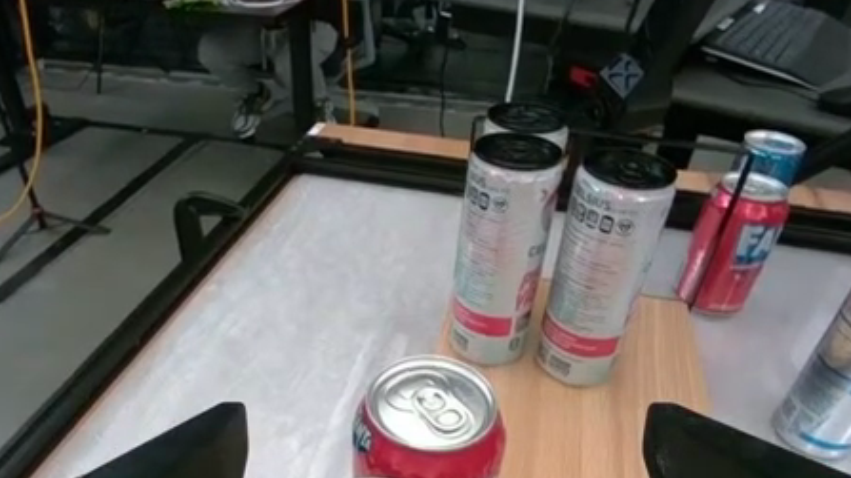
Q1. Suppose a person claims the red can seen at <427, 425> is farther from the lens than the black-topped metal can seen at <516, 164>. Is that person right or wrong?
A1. Wrong.

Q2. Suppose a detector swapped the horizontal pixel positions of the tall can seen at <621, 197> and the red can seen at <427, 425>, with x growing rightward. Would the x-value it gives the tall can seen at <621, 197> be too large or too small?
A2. Too small.

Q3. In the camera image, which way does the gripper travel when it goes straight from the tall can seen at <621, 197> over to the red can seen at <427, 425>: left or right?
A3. Left.

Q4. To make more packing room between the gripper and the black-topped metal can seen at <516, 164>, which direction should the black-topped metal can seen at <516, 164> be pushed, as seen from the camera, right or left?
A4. Right.

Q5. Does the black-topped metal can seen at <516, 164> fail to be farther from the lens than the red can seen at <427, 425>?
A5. No.

